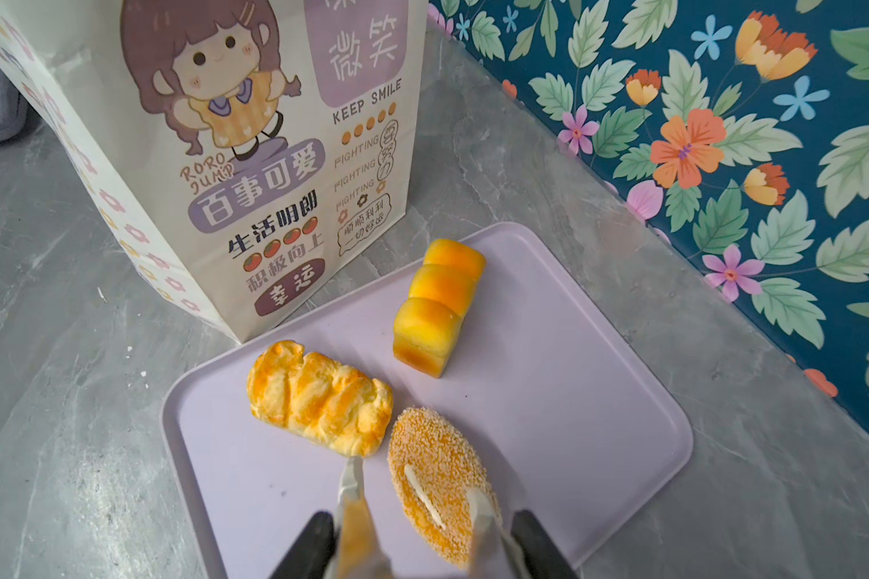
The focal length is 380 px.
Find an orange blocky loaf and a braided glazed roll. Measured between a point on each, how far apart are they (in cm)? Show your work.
Orange blocky loaf: at (433, 306), depth: about 29.6 cm
Braided glazed roll: at (320, 400), depth: about 28.3 cm
Difference across the image: about 10.6 cm
Depth difference = 29.6 - 28.3 = 1.3 cm
Total distance = sqrt(difference across the image^2 + depth difference^2) = sqrt(10.6^2 + 1.3^2) = 10.7 cm
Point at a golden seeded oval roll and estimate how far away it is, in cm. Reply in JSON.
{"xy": [433, 471], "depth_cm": 26.1}
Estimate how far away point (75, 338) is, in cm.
33.3
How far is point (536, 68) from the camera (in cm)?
52.8
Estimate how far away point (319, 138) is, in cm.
25.1
